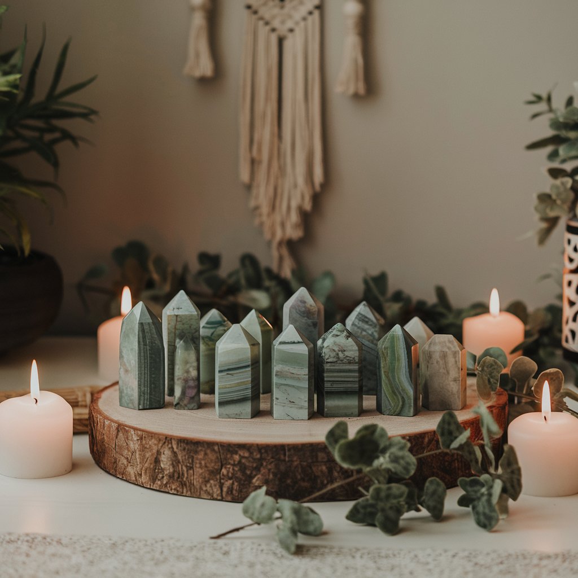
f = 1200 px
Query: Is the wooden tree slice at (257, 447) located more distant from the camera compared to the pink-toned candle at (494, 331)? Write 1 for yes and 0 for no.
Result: 0
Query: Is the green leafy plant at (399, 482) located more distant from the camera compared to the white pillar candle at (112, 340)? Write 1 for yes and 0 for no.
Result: 0
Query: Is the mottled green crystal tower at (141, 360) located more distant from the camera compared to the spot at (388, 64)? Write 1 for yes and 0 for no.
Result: 0
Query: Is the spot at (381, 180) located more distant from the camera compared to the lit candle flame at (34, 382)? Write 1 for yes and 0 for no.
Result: 1
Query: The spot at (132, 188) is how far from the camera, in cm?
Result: 119.2 centimetres.
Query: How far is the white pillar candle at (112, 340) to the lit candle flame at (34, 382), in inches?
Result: 8.1 inches.
